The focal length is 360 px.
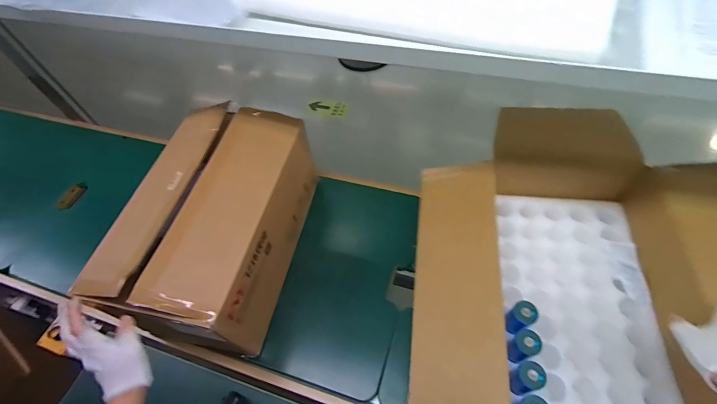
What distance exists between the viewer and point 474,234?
60.3cm

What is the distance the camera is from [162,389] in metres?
0.696

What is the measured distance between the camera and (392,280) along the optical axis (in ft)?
2.743

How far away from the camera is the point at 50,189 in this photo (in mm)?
1438

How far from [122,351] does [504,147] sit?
766 mm

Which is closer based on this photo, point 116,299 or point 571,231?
point 116,299

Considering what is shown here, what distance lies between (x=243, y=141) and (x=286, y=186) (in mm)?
132

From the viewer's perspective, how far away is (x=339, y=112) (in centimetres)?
241.2

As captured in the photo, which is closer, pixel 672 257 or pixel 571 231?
pixel 672 257

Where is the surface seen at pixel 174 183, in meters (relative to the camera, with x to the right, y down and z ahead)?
(-0.368, -0.036, 0.713)

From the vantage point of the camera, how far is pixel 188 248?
0.635 meters

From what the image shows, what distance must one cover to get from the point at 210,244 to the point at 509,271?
0.571 metres

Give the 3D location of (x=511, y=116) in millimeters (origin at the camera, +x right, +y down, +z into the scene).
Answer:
(317, -177, 741)

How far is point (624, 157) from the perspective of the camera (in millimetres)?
692

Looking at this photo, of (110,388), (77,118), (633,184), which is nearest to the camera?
(110,388)

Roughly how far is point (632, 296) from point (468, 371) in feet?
1.176

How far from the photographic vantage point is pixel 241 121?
30.79 inches

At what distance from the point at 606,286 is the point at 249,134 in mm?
765

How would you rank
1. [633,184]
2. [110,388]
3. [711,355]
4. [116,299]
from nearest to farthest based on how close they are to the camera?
1. [711,355]
2. [110,388]
3. [116,299]
4. [633,184]

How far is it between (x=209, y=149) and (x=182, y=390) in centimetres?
49.0

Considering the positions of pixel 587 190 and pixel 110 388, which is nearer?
pixel 110 388

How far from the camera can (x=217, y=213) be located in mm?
677

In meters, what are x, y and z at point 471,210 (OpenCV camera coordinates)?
(0.194, 0.014, 0.616)
